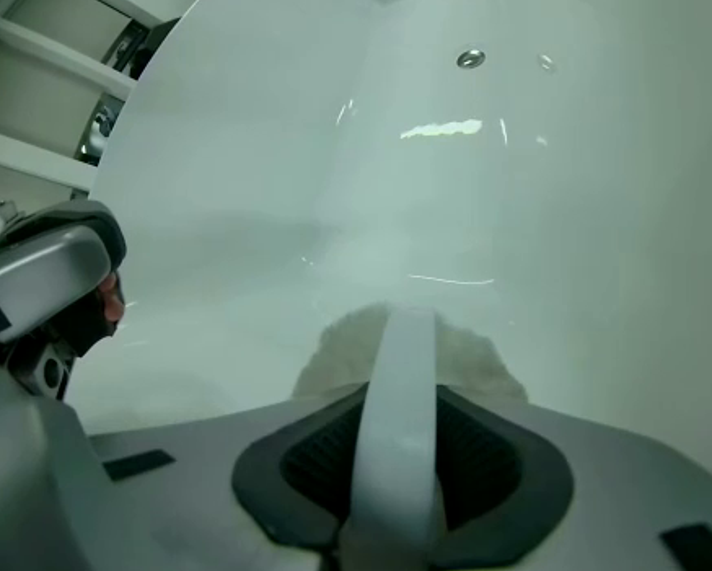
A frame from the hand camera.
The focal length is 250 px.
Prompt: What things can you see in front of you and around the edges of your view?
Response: A glossy white tub, a round metal fitting, a beige fuzzy item, white shelves, another gripper-like device

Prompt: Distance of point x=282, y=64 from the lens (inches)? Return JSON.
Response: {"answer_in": 18.4}

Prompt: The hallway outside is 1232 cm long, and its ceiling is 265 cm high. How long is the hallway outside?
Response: 1232 cm

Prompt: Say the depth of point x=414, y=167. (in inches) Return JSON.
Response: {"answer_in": 17.0}

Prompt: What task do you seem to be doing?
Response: Probably wiping a white tub

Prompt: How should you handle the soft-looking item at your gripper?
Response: Grip it firmly enough that it doesn't slip, and press it only lightly on the glossy surface.

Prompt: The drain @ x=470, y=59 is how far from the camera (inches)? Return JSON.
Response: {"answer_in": 14.7}

